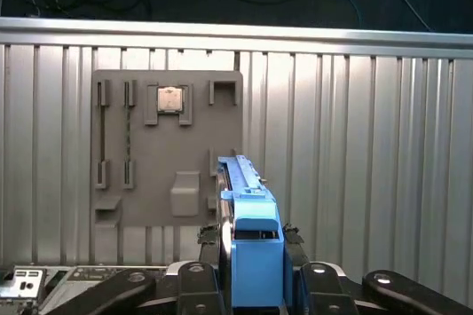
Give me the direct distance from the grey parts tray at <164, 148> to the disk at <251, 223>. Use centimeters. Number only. 36.6
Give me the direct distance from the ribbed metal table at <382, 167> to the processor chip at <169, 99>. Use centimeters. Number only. 32.4
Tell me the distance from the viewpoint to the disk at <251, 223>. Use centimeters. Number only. 13.5
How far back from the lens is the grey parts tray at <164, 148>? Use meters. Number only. 0.490
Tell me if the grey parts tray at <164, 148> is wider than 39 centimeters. No.
